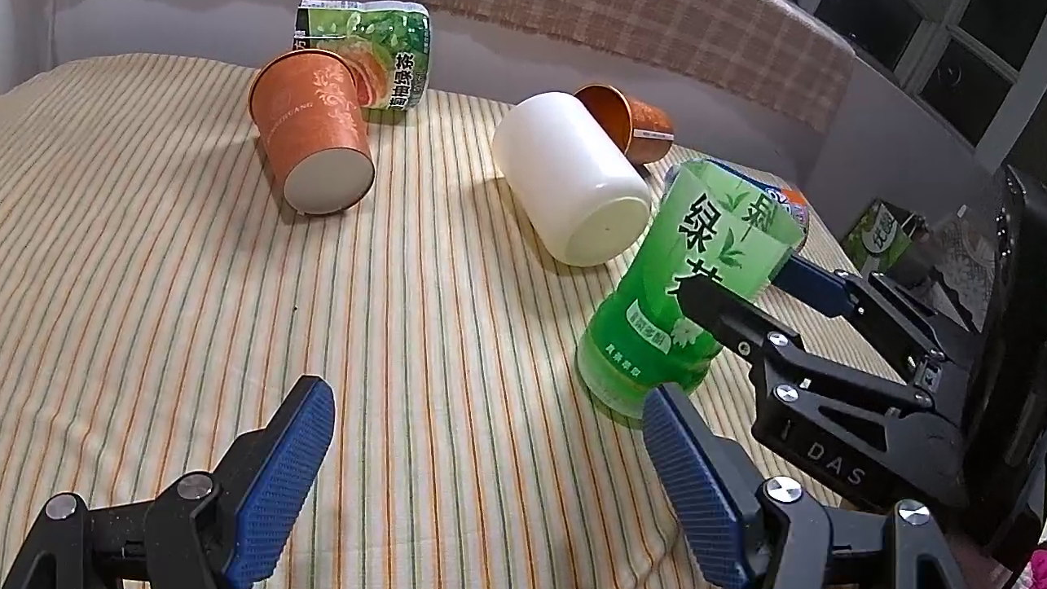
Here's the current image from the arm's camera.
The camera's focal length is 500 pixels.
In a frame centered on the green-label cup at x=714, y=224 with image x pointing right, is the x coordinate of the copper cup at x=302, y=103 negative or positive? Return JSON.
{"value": "negative"}

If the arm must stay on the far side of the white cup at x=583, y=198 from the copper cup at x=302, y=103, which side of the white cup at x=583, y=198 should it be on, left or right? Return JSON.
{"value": "right"}

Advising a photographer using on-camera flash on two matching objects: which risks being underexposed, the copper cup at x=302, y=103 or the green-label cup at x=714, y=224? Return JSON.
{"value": "the copper cup"}

